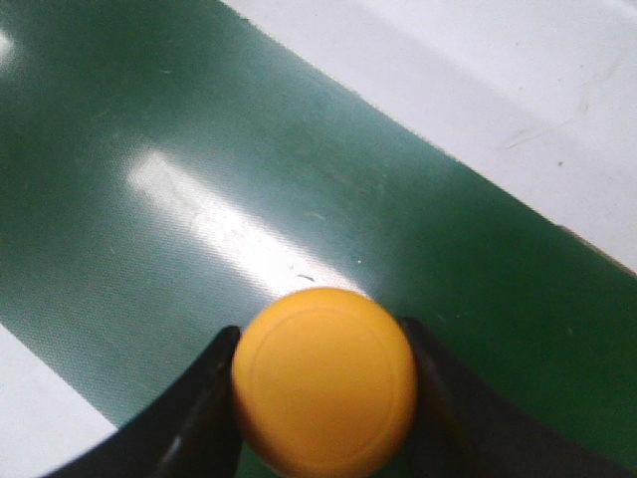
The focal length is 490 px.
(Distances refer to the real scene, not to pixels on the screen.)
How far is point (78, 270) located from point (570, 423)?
0.18 metres

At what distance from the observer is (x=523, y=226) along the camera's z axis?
17.6cm

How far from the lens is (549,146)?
254 millimetres

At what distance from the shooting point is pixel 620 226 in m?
0.24

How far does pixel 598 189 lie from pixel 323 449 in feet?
0.72

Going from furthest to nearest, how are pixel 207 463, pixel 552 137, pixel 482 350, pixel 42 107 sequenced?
pixel 552 137, pixel 42 107, pixel 482 350, pixel 207 463

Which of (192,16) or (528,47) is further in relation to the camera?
(528,47)

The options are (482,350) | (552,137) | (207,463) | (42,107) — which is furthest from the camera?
(552,137)

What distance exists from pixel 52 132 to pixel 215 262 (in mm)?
83

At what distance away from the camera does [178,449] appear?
0.07 m

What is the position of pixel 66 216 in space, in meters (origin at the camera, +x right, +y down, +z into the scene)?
(-0.093, -0.004, 0.185)

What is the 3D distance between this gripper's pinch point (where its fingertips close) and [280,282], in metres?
0.06

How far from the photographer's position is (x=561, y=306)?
0.558ft

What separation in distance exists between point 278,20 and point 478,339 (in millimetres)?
202

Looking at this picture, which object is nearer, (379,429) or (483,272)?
(379,429)

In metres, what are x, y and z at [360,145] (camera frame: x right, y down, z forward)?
(0.017, -0.031, 0.185)

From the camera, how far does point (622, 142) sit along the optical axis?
0.25 metres

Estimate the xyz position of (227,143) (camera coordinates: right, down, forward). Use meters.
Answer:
(-0.034, -0.032, 0.188)

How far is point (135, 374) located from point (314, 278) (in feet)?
0.23

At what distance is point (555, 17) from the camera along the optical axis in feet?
0.88

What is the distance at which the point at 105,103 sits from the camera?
0.19 metres

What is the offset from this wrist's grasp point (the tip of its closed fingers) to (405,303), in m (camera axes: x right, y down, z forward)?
(0.029, -0.005, 0.056)

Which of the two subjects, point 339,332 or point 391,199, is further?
point 391,199

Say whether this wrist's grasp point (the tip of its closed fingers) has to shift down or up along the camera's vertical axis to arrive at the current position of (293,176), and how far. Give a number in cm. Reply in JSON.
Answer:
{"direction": "up", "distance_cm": 5.1}

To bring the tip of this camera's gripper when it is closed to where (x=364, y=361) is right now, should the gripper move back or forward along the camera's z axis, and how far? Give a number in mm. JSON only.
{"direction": "back", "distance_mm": 23}

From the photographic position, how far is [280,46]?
194 mm

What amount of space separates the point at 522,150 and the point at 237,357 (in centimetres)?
20.9
